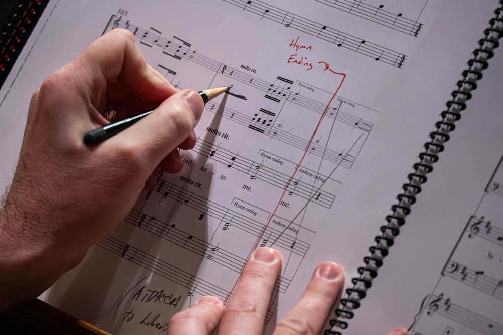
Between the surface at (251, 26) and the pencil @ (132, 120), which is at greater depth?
The surface at (251, 26)
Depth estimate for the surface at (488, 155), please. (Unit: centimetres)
26.8 cm
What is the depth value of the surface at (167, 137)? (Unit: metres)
0.242 m
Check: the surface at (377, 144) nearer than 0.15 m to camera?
No
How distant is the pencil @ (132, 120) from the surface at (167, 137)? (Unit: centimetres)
2.7 cm
